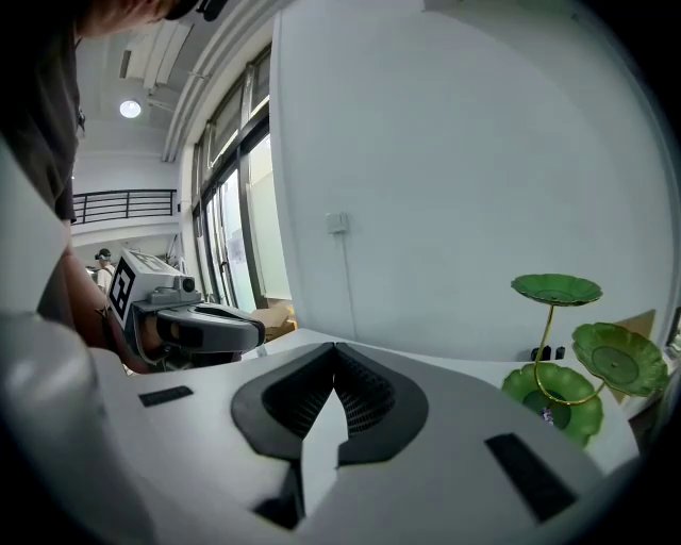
- the point at column 332, row 345 camera depth (inches): 4.0
- the point at column 461, row 176 camera depth (inches): 16.4
- the point at column 425, row 264 camera depth (inches): 21.2
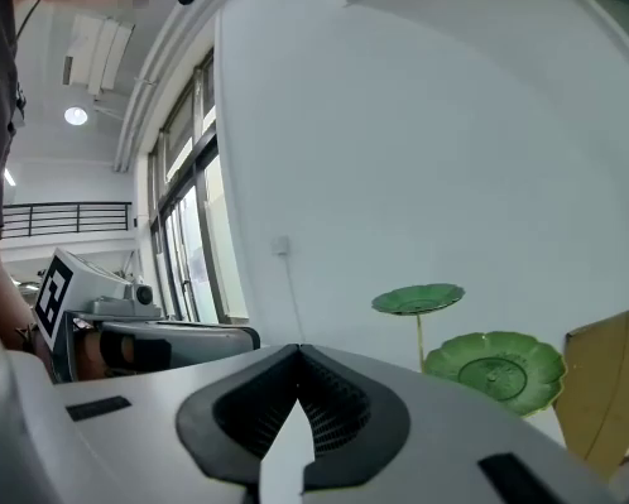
- the point at column 211, row 344 camera depth (inches): 3.8
- the point at column 178, row 224 camera depth (inches): 93.7
- the point at column 202, row 257 camera depth (inches): 80.4
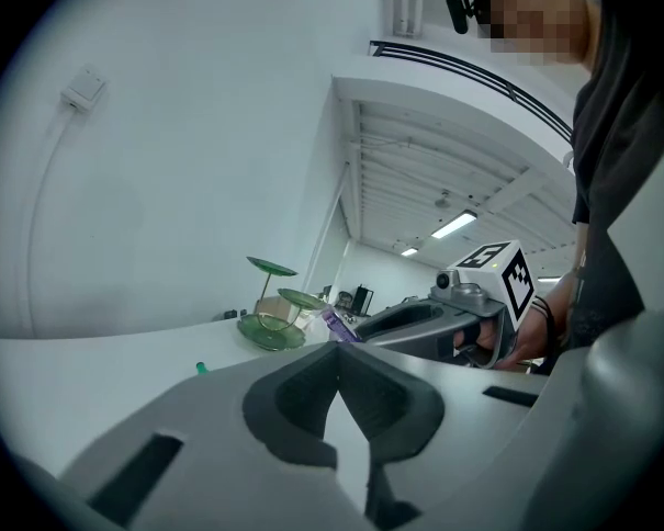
- the point at column 434, row 213 camera depth (inches): 105.2
- the point at column 214, row 149 camera depth (inches): 17.4
- the point at column 228, row 283 camera depth (inches): 30.0
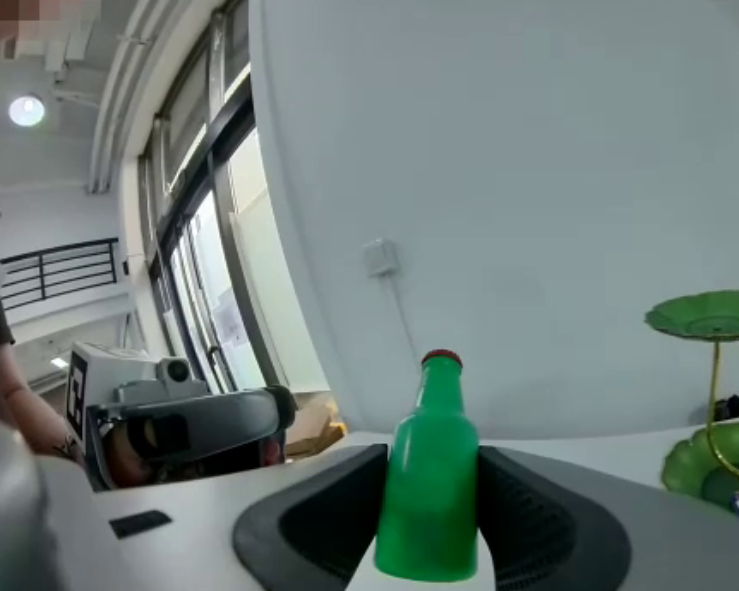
- the point at column 626, row 201 camera depth (inches): 14.2
- the point at column 216, row 429 camera depth (inches): 4.8
- the point at column 218, row 180 camera depth (inches): 70.6
